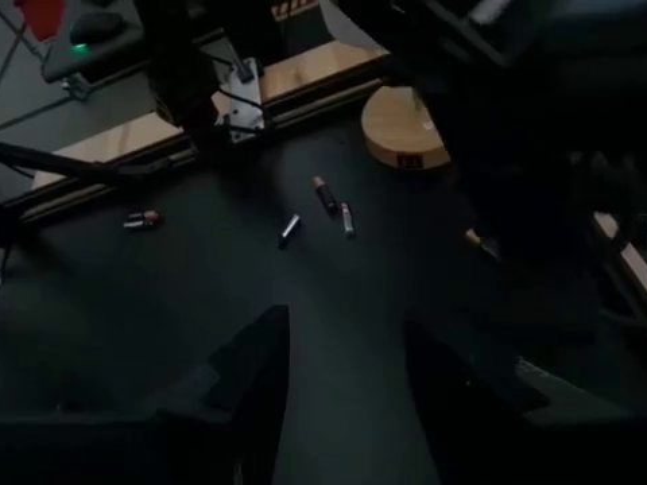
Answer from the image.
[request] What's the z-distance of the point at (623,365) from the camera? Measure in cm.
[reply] about 36.0 cm
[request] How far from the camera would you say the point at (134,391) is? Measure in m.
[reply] about 0.465 m
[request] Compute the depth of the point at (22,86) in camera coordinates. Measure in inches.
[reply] about 113.6 in
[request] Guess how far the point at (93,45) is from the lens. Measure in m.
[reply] about 0.820 m
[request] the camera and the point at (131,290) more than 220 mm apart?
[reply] yes
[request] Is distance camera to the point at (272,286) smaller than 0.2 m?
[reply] no
